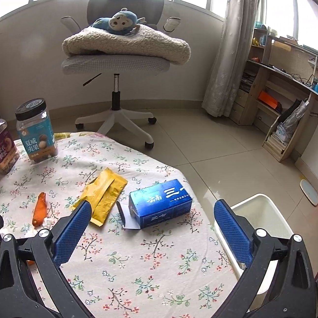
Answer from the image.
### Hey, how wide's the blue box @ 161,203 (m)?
About 0.071 m.

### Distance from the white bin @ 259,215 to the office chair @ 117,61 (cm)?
About 72.7 cm.

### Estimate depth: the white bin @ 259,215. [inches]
About 13.8 in.

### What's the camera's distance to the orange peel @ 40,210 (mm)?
About 221 mm.

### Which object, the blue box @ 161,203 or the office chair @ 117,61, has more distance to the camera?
The office chair.

